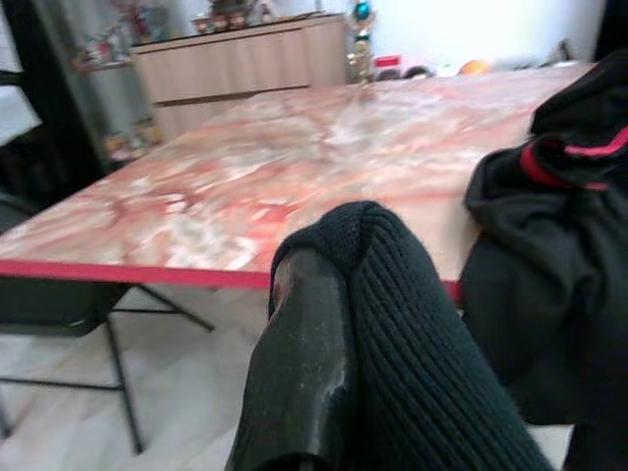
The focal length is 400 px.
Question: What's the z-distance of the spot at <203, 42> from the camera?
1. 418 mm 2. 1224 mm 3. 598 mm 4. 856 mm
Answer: 2

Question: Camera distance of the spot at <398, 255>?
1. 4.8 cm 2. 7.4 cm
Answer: 2

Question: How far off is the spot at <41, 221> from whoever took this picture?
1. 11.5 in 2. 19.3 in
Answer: 2

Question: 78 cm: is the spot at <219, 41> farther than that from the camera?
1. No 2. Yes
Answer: 2

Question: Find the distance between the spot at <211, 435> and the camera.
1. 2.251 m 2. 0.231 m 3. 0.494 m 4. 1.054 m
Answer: 4

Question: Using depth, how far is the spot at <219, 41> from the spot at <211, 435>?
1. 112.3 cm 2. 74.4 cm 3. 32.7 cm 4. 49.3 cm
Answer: 1

